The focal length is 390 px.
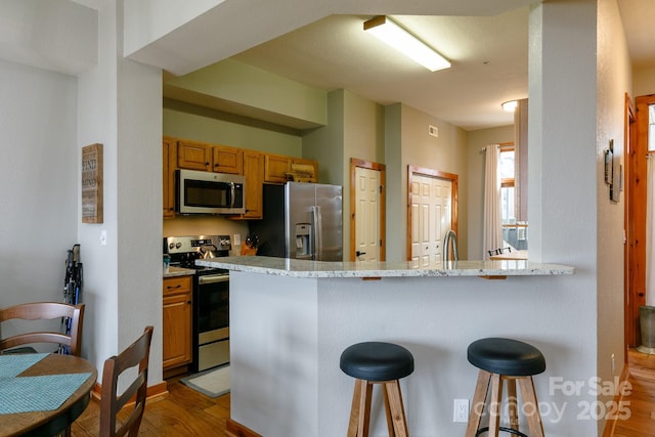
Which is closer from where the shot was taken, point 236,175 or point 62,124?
point 62,124

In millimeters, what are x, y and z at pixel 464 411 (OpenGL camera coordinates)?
(688, -974, -1961)

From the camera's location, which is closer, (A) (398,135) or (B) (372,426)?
(B) (372,426)

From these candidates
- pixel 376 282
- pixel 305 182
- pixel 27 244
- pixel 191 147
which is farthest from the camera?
pixel 305 182

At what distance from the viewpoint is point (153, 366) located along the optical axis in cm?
286

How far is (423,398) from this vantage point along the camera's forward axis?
1.97 m

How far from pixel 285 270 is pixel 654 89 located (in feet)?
14.5

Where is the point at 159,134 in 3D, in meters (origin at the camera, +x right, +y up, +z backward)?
(-1.25, 0.62, -2.89)

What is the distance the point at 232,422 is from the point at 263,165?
8.46 ft

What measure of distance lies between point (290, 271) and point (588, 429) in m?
1.69

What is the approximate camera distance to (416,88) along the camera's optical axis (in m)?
4.56

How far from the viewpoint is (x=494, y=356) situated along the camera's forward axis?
5.42ft

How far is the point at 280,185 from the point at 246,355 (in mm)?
2065

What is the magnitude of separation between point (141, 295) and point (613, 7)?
3.77 metres

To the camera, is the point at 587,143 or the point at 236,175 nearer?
the point at 587,143

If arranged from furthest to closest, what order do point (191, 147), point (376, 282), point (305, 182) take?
point (305, 182) > point (191, 147) > point (376, 282)

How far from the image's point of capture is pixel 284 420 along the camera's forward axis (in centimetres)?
210

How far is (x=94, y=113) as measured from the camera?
9.46 ft

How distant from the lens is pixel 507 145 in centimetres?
634

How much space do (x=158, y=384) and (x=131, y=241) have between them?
1082 millimetres

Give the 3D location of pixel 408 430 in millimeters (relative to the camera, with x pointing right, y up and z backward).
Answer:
(409, -1066, -1960)

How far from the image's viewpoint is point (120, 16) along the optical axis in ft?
8.86

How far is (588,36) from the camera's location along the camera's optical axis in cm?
199
